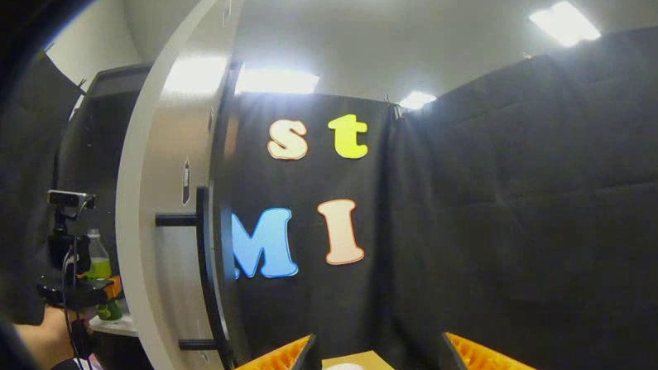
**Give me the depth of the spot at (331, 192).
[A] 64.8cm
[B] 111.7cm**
B

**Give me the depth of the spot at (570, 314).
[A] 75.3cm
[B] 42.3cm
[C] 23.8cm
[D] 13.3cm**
B

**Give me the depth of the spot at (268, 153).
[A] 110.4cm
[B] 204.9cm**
A

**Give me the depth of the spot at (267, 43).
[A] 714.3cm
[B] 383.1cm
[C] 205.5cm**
C

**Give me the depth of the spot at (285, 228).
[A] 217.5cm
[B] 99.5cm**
B

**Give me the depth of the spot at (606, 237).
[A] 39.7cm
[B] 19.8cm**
A

